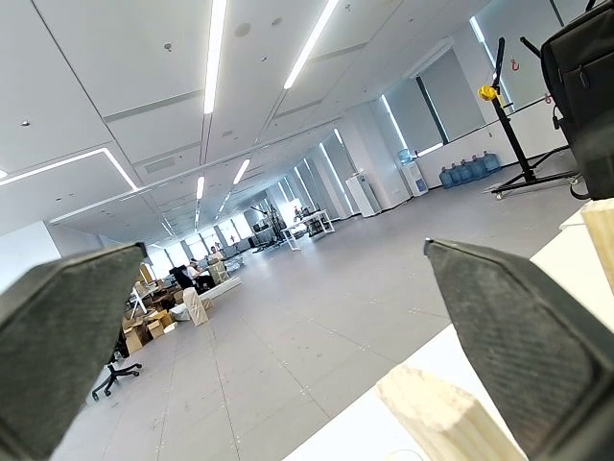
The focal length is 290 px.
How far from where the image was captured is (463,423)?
111mm

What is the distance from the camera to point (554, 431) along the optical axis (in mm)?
52

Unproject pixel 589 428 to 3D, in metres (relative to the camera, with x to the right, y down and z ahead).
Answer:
(0.045, 0.029, 0.045)

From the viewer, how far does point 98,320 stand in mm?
73

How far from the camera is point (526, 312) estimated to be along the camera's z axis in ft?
0.188

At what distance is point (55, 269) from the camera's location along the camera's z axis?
0.064 meters

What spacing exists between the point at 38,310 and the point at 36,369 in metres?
0.011

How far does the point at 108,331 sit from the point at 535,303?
99mm

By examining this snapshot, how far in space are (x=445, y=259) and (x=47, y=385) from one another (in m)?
0.098

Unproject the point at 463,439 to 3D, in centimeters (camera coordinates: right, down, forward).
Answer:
(6.1, 7.5, 11.1)

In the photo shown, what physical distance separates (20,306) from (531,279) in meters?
0.099

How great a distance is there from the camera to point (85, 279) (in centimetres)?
7.0

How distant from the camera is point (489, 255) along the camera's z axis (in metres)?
0.068

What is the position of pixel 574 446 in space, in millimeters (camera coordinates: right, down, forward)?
(45, 34, 48)

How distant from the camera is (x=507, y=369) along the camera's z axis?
0.063m

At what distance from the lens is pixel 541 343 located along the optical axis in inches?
2.12

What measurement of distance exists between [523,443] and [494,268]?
0.038 m
